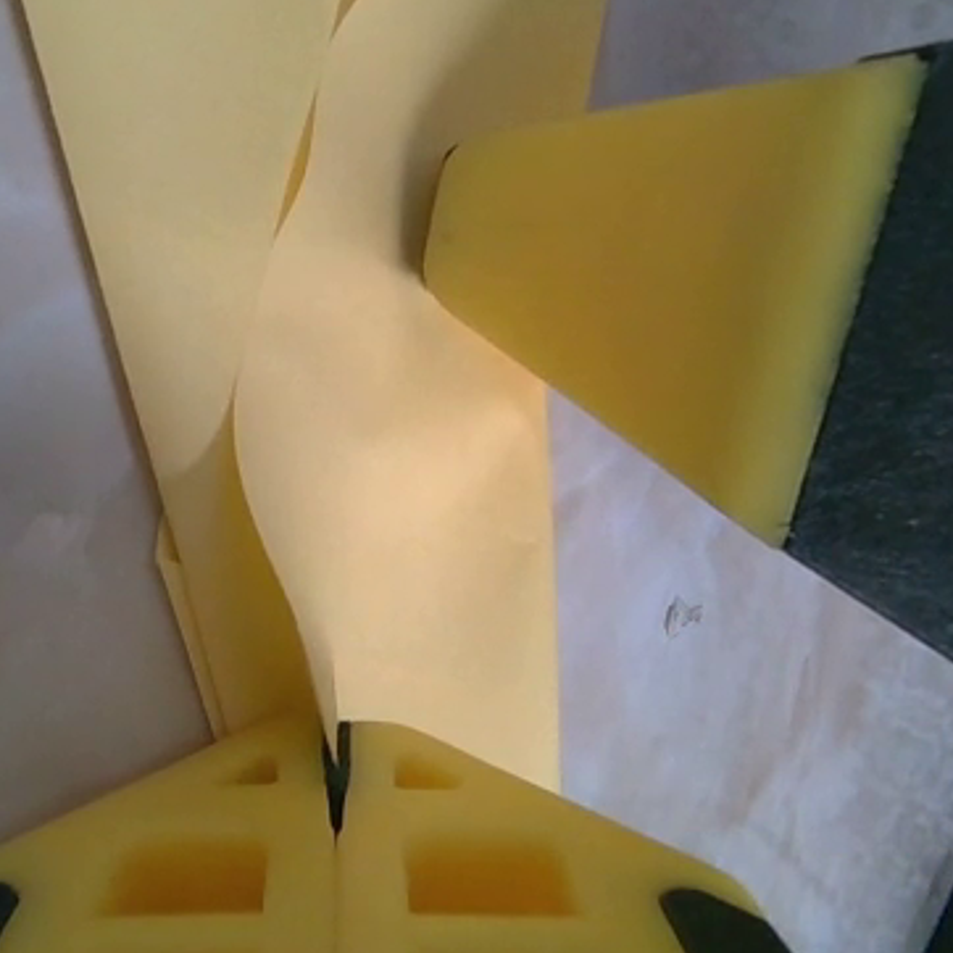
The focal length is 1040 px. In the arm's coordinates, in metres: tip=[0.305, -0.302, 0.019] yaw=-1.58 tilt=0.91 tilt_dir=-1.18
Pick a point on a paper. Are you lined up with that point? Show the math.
Paper: at (401, 522)
Where the gripper would land if it went straight down: (300, 759)
Offset right in the image ~ 0.011 m
Offset up in the image ~ 0.021 m
Image right, in the arm's axes = (cos(yaw), sin(yaw)) = (cos(-1.58), sin(-1.58)) = (-0.009, -1.000)
Image up, in the arm's axes = (-sin(yaw), cos(yaw)) = (1.000, -0.009)
Move = offset right * image right + offset up * image up = 0.011 * (-0.009, -1.000) + 0.021 * (1.000, -0.009) = (0.021, -0.011) m
Goal = tip + move = (0.305, -0.302) + (0.021, -0.011) = (0.326, -0.313) m
Distance to move = sqrt(0.021**2 + (-0.011)**2) = 0.024 m
Lined up (within 0.02 m)? 0.024 >= 0.02, so no
